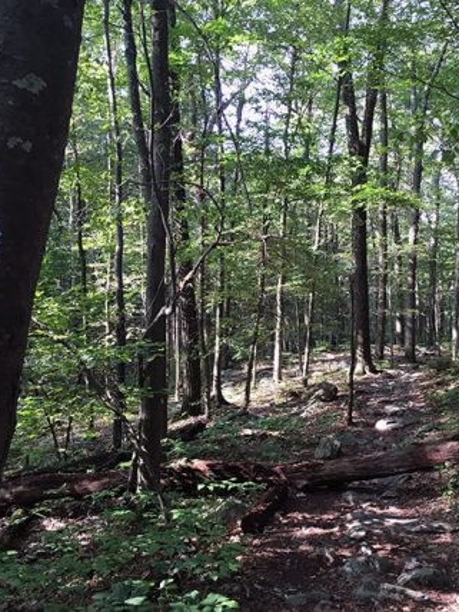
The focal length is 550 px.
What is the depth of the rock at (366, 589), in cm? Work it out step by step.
Edges: (352, 591), (379, 589)
Physical size ≈ 22.3 cm
Apparent size = √((379 - 352)² + (591 - 589)²) = 27 px
Depth = focal length · physical size / apparent size = 550 · 22.3 / 27 = 454.3 cm
